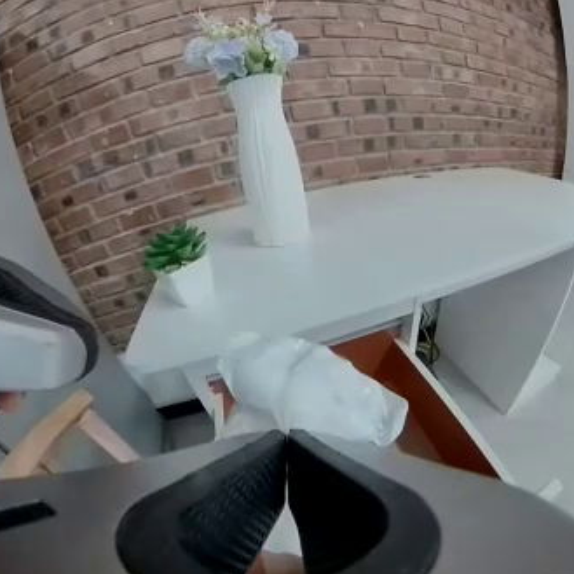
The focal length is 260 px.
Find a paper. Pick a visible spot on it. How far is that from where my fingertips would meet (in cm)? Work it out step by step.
Where the fingertips would meet: at (271, 425), depth ≈ 10.7 cm
Paper: at (311, 388), depth ≈ 12.2 cm
Ahead = object depth - fingertip depth = 12.2 - 10.7 = 1.5 cm
Right of the fingertips ≈ 1.8 cm
Down from the fingertips ≈ -1.1 cm
Straight-line distance = sqrt(ahead^2 + right^2 + down^2) = sqrt(1.5^2 + 1.8^2 + (-1.1)^2) = 2.6 cm
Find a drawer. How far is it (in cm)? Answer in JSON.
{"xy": [435, 402], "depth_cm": 31.3}
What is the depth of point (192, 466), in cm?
7.3
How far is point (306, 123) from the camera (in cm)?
67.4
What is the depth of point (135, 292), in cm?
79.4
